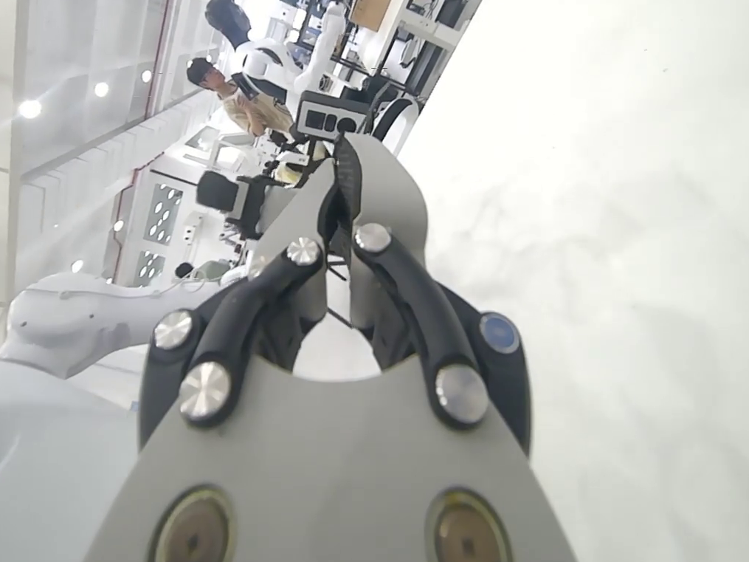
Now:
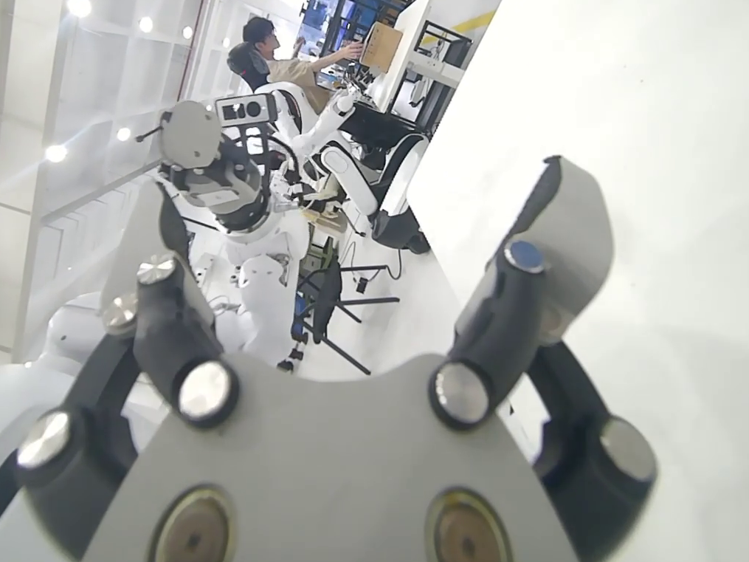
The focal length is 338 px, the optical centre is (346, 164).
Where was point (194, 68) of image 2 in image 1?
[173, 18]
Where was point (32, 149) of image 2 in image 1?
[3, 104]
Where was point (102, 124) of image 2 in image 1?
[77, 78]
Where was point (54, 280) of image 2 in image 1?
[40, 237]
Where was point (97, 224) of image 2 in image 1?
[80, 182]
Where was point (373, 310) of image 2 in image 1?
hidden
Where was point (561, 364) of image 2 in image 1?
on the gripper
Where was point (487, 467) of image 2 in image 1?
on the gripper
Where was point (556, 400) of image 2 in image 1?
on the gripper
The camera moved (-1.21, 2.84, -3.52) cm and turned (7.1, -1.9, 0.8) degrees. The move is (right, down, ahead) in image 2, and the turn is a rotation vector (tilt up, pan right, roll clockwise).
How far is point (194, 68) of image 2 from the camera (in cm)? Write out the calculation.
Match in image 1: (173, 18)
Lens distortion: small
Corrected for the turn = (173, 18) rotated by (-7.1, 1.9, -0.8) degrees = (192, 69)
Disparity in x = 192 - 194 = -2 px, too small to triangulate
Depth ~ 488.5 cm
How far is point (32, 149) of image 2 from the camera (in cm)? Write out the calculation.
Match in image 1: (3, 104)
Lens distortion: too large to triangulate
Depth ~ 284.3 cm
